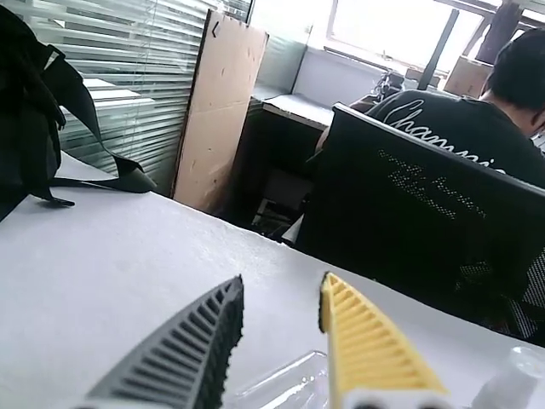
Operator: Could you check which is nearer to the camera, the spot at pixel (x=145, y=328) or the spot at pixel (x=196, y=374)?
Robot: spot at pixel (x=196, y=374)
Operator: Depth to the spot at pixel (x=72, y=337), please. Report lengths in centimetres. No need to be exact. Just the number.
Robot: 25
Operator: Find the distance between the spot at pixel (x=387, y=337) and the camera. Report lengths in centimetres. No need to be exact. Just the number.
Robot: 10
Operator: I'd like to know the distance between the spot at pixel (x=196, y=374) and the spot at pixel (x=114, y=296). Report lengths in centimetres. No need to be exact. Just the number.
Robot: 22
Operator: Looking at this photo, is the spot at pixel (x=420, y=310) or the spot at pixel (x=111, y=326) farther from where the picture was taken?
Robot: spot at pixel (x=420, y=310)
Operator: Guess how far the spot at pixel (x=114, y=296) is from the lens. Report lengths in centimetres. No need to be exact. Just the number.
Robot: 28
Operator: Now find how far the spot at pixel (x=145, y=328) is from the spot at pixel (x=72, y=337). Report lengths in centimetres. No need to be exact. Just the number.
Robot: 5
